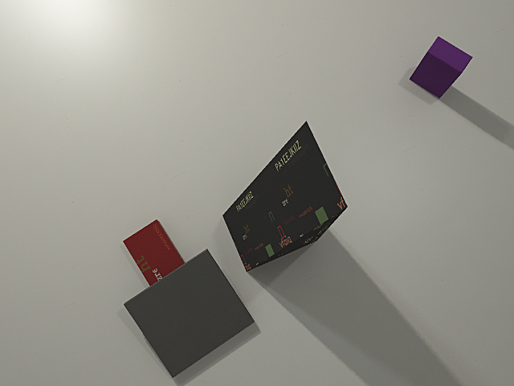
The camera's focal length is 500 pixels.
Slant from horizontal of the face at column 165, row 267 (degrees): 0
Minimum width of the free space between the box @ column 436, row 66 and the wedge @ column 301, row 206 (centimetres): 17.9
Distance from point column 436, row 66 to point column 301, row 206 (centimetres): 23.8
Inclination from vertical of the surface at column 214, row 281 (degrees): 77
